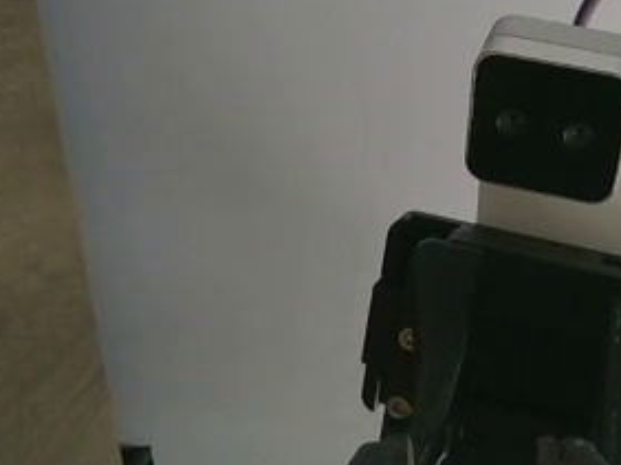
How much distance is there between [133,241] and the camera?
0.801 metres

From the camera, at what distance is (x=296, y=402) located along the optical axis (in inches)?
32.77

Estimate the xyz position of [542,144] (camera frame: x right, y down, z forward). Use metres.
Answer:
(0.062, -0.024, 0.225)

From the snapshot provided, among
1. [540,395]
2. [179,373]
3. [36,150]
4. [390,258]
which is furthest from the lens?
[179,373]

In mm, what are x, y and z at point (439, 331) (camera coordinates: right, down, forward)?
(32, 25, 216)

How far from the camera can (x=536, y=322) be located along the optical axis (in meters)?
0.218

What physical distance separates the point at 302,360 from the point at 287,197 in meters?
0.154

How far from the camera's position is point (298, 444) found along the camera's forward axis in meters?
0.843

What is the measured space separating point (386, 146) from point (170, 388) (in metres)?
0.297

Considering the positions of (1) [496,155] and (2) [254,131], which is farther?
(2) [254,131]

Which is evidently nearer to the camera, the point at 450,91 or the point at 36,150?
the point at 36,150

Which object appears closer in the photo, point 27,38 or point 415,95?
point 27,38

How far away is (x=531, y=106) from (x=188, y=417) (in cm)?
67.4

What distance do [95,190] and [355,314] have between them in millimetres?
252

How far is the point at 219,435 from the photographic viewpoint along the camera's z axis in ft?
2.768

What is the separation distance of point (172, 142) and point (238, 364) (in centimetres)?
21.2

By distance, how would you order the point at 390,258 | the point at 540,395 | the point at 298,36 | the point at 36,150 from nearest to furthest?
the point at 540,395 < the point at 390,258 < the point at 36,150 < the point at 298,36

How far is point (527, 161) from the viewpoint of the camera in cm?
23.0

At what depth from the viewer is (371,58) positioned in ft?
2.477

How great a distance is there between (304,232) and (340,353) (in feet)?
0.393

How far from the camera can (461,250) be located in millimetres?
231

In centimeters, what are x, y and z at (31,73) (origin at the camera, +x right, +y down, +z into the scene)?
(-20.8, -12.2, 69.5)

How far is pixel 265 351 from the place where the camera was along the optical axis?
821 mm
